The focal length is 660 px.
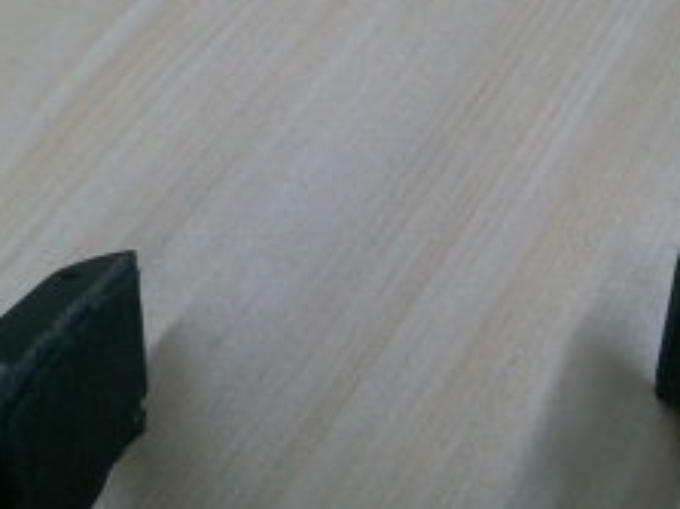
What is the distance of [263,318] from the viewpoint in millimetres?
109

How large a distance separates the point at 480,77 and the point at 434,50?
0.036 ft

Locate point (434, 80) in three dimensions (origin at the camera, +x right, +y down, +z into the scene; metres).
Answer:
(0.018, -0.034, 0.129)

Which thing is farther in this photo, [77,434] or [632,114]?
[632,114]

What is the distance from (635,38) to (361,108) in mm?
58

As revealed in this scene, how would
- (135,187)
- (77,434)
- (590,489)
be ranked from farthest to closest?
(135,187)
(590,489)
(77,434)

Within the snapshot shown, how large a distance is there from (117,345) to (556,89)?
3.70 inches

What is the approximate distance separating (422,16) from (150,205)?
2.65 inches

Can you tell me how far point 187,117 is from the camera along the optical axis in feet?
0.41

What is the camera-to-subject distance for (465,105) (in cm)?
12.6

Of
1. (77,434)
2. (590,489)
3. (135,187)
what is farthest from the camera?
(135,187)

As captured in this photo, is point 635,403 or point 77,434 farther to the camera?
point 635,403

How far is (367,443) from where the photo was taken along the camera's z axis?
101mm

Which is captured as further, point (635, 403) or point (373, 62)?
point (373, 62)

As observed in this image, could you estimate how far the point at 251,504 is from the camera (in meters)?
0.10

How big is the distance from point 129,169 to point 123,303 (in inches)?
1.82

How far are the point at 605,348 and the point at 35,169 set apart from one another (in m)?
0.10

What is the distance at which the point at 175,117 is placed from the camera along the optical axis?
12.6 centimetres

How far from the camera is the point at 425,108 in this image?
0.13 meters

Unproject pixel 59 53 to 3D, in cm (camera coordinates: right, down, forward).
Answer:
(-5.7, -4.1, 13.3)

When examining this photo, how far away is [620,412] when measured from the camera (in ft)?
0.34

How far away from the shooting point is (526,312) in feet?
0.36

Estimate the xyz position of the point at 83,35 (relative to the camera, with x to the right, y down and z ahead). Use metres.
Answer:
(-0.053, -0.045, 0.135)
